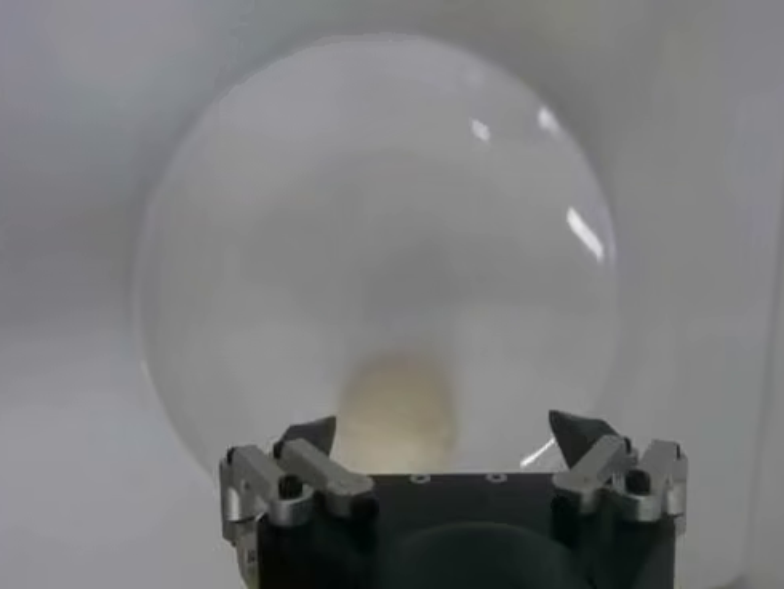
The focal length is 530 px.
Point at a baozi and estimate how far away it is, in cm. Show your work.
Pixel: (400, 412)
Edges: (336, 415), (455, 415)
Span in the image = 455 - 336 = 119 px
True span ≈ 8.2 cm
Distance from the camera = focal length * true span / span in the image = 530 * 8.2 / 119 = 36.5 cm
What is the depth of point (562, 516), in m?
0.149
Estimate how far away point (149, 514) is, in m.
0.310
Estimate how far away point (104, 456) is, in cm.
29.9
